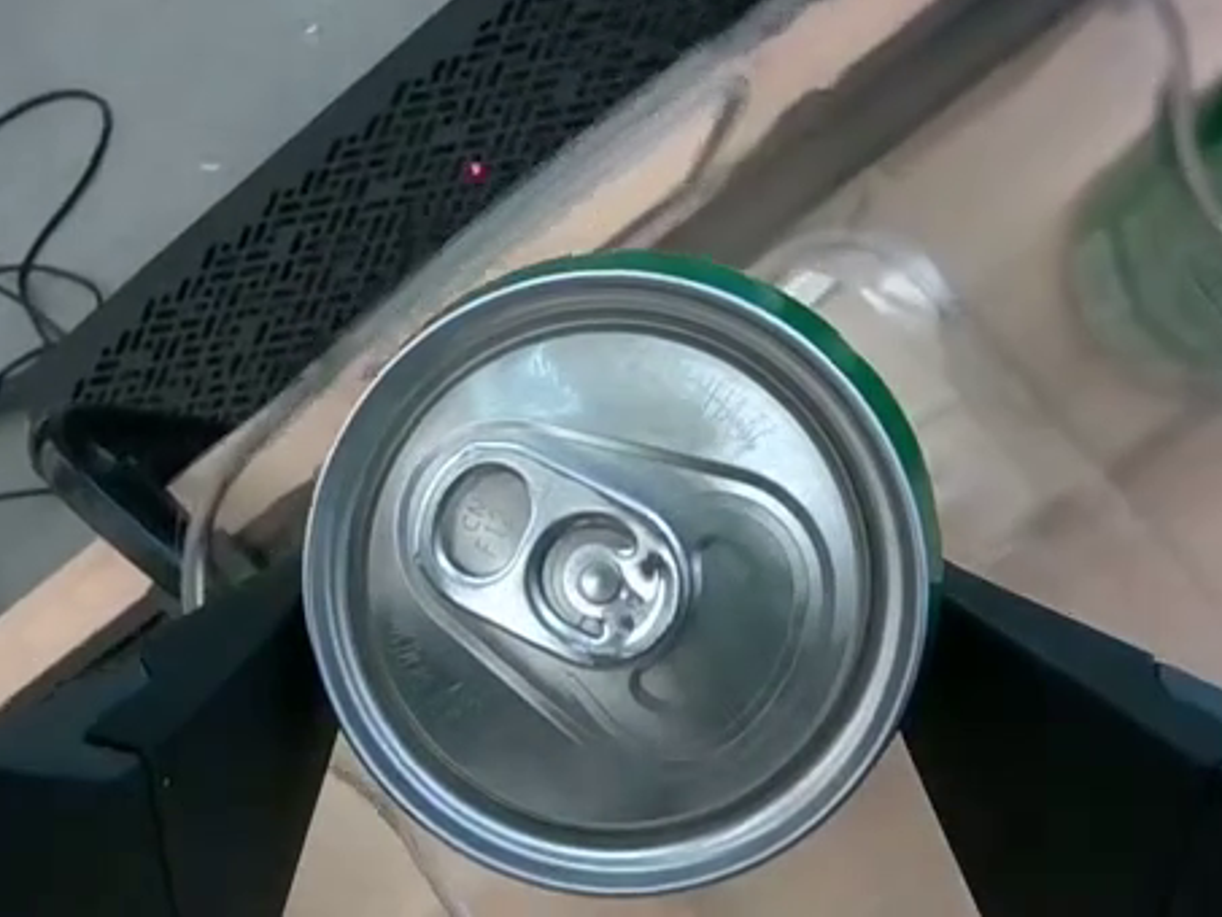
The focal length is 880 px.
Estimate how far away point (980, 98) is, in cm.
21.9
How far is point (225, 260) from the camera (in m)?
0.584
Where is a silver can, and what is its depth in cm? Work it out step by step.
Location: (621, 527)
Endpoints: (397, 801), (849, 349)
Size in the image = sqrt((849 - 397)**2 + (801 - 349)**2) = 639 px
True size ~ 5.7 cm
Distance = focal length * true size / size in the image = 880 * 5.7 / 639 = 7.8 cm
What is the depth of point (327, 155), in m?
0.574
